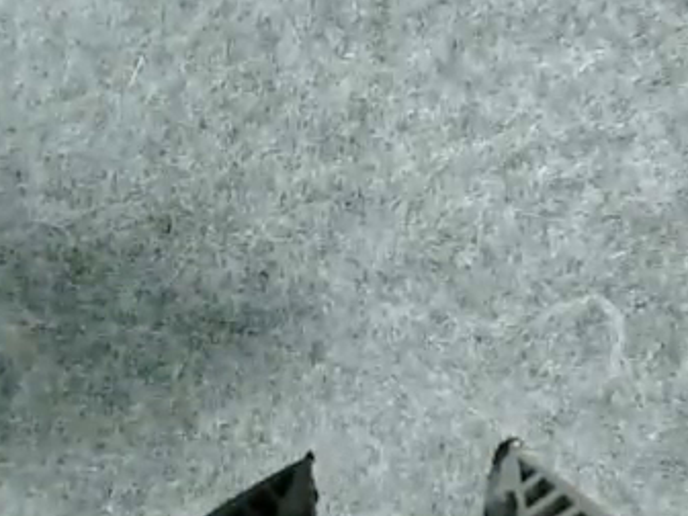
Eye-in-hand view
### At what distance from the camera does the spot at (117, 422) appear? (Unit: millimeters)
Roughly 179 mm.

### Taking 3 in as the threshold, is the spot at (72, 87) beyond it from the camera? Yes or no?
Yes.

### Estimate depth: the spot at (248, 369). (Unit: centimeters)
Maybe 17.6 cm.

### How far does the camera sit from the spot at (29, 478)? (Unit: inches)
Close to 7.1 in.

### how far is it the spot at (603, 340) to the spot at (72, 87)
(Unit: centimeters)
Roughly 11.3 cm.

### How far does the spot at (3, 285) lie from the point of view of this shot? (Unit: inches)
Looks like 7.2 in.

